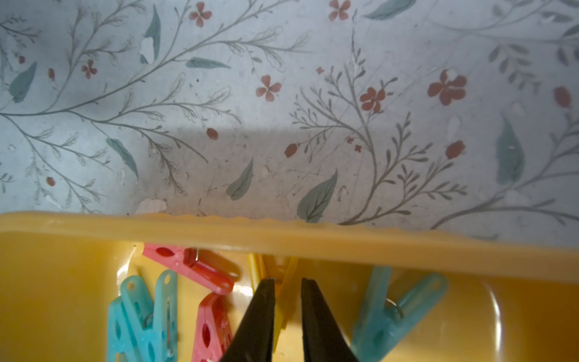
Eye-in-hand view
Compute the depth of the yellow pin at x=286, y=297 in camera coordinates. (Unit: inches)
4.5 inches
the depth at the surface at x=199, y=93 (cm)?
12.6 centimetres
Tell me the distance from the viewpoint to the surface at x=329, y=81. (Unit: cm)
11.3 centimetres
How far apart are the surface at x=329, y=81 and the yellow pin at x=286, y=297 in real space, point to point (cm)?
11.5 centimetres
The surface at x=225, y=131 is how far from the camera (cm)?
12.3 centimetres
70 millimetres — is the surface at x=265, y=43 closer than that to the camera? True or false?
false
